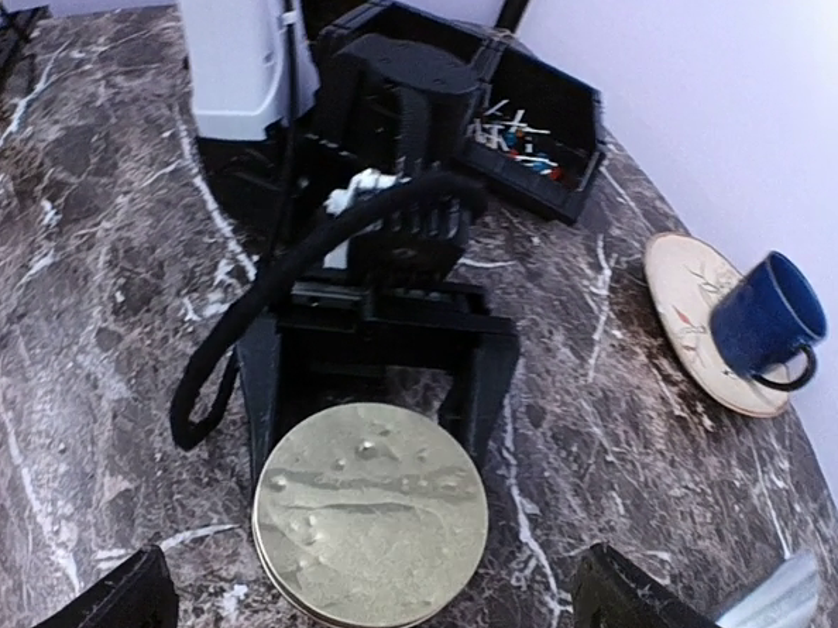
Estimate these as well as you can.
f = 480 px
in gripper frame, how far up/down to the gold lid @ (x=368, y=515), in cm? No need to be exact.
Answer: down 3 centimetres
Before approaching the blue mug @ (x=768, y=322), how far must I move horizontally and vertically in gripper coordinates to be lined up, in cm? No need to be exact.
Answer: right 31 centimetres, down 3 centimetres
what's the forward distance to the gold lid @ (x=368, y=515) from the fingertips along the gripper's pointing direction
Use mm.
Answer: 51 millimetres
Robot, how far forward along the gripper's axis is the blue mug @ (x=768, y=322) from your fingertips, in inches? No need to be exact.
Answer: 8 inches
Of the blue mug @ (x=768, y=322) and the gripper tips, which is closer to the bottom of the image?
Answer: the gripper tips
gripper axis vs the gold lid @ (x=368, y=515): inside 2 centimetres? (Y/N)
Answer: N
